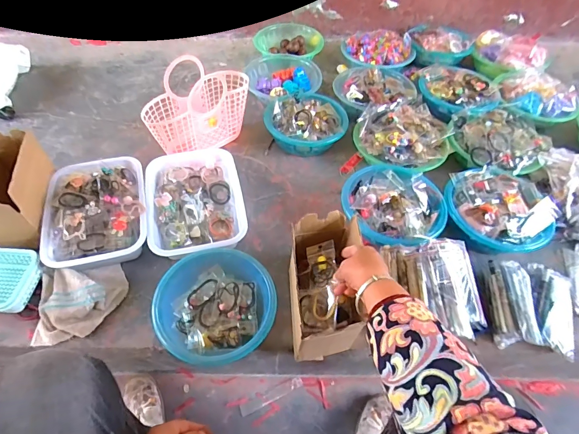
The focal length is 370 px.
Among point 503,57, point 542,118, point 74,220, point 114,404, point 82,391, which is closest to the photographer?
point 82,391

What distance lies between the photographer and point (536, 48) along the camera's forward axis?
1.251m

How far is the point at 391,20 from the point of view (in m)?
1.422

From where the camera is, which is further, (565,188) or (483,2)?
(483,2)

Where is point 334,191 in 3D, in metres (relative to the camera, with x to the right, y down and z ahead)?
(0.112, -0.067, 0.953)

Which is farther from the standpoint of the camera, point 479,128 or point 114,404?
point 479,128

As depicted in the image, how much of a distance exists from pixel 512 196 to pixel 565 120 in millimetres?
429

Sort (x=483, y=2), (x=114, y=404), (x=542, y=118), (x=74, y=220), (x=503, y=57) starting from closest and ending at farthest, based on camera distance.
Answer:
(x=114, y=404)
(x=74, y=220)
(x=542, y=118)
(x=503, y=57)
(x=483, y=2)

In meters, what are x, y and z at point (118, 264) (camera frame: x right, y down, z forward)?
(-0.378, 0.104, 0.780)

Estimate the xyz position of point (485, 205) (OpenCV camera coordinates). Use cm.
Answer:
(43.4, -2.6, 84.8)

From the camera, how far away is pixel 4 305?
0.660 m

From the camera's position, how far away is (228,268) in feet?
2.487

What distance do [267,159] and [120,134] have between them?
43.9cm

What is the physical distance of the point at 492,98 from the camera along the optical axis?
3.642 feet

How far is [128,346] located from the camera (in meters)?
0.685

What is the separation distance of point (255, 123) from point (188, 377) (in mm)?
721

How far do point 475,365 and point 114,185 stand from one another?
29.44 inches

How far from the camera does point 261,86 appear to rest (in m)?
1.179

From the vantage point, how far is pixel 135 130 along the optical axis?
1045mm

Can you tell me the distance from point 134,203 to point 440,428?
708 millimetres

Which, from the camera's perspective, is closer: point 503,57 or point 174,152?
point 174,152

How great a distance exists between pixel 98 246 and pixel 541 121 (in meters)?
1.236

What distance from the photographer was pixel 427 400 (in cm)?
34.5
